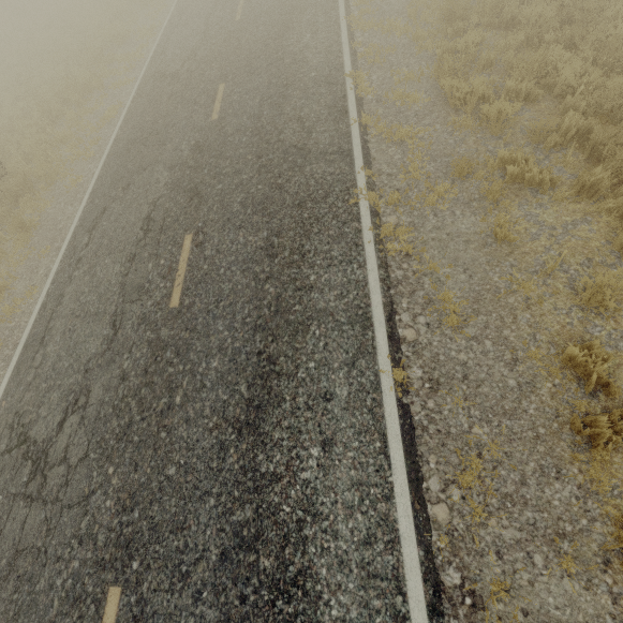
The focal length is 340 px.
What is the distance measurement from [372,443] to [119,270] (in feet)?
20.1

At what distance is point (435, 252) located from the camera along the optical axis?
5.82m

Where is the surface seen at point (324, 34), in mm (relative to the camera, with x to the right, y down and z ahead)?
(364, -8104, 10147)

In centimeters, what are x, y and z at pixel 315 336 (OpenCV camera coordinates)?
(6, 39, 534)

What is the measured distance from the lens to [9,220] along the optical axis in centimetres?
992

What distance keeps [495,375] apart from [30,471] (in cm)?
721

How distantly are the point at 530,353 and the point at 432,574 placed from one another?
292cm

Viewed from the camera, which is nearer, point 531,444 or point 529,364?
point 531,444

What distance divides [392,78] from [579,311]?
705 centimetres

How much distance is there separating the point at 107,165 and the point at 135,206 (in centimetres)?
267

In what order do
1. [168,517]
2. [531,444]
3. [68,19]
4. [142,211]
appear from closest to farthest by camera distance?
[531,444]
[168,517]
[142,211]
[68,19]

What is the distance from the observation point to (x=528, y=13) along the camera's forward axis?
7.93 m

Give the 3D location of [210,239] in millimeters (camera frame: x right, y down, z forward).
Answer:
(-2050, -1450, 6912)

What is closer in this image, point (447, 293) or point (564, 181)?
point (447, 293)

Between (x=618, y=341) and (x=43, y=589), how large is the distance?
8.18 meters

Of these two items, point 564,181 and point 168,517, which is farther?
point 564,181

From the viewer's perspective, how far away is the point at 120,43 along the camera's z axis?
14713mm

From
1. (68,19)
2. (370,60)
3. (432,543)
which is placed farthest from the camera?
(68,19)

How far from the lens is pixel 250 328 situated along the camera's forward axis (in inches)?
222

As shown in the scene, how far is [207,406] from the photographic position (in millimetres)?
5130

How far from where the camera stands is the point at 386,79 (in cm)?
860

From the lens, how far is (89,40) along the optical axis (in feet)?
51.8

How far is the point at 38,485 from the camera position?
5193mm
